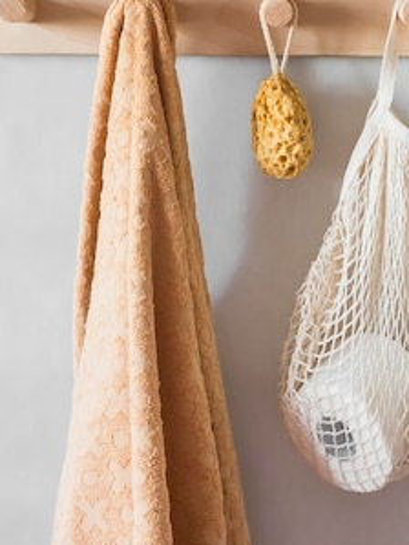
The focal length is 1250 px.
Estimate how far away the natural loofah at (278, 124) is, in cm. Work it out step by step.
Endpoints: (276, 70), (290, 179)
Physical span: about 9.9 cm
Apparent span = sqrt((290 - 276)^2 + (179 - 70)^2) = 110 px
Distance from the camera = focal length * physical span / apparent span = 1250 * 9.9 / 110 = 112.5 cm
